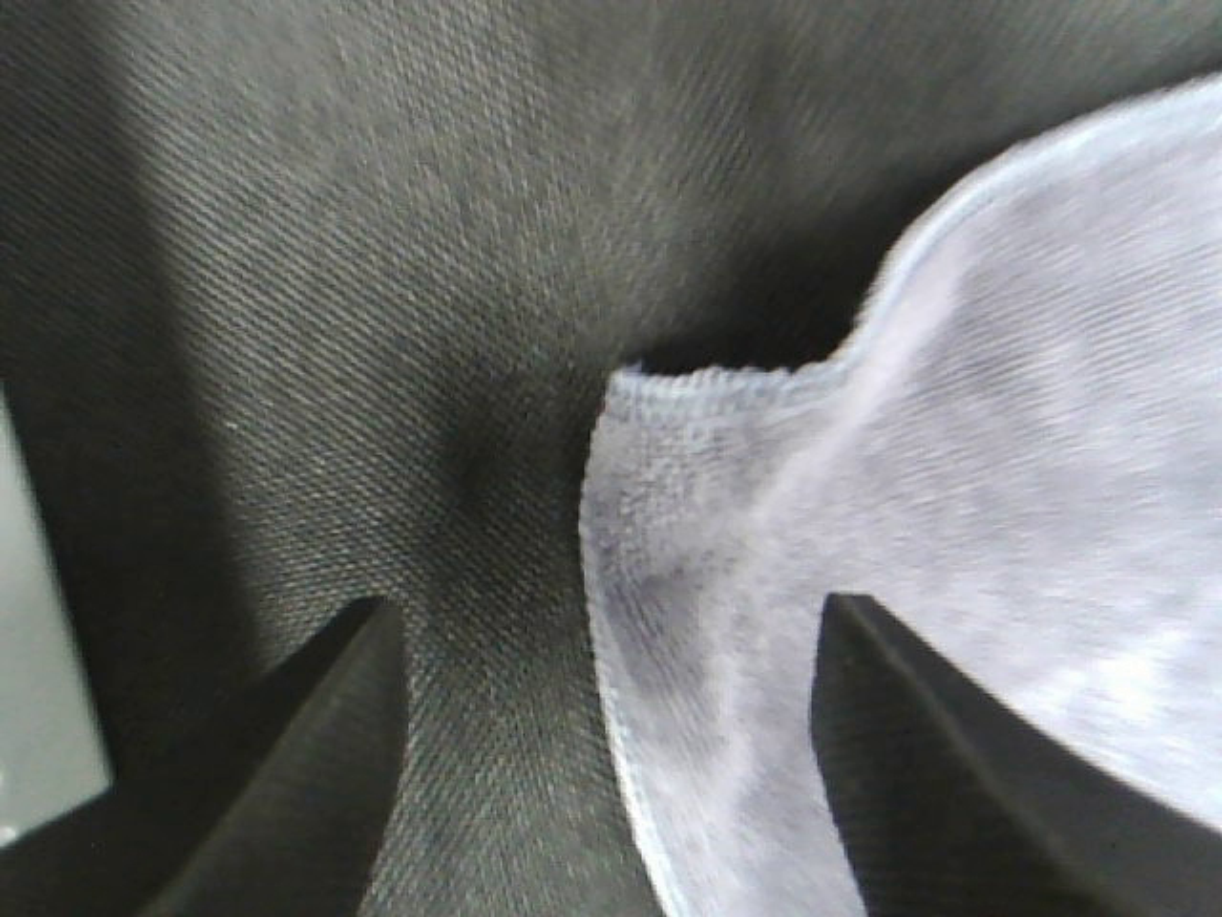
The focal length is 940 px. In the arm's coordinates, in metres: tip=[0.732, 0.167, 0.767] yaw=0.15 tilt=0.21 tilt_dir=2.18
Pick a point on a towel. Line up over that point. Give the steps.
Towel: at (764, 554)
Where the gripper would land: (623, 574)
Offset right in the image ~ 0.022 m
Offset up in the image ~ 0.005 m
Image right, in the arm's axes = (cos(yaw), sin(yaw)) = (cos(0.15), sin(0.15)) = (0.989, 0.149)
Image up, in the arm's axes = (-sin(yaw), cos(yaw)) = (-0.149, 0.989)
Move = offset right * image right + offset up * image up = 0.022 * (0.989, 0.149) + 0.005 * (-0.149, 0.989) = (0.021, 0.008) m
Target = tip + move = (0.732, 0.167) + (0.021, 0.008) = (0.753, 0.175) m
Distance to move = sqrt(0.021**2 + 0.008**2) = 0.022 m
Lined up to begin with (within 0.02 m)? 0.022 >= 0.02, so no
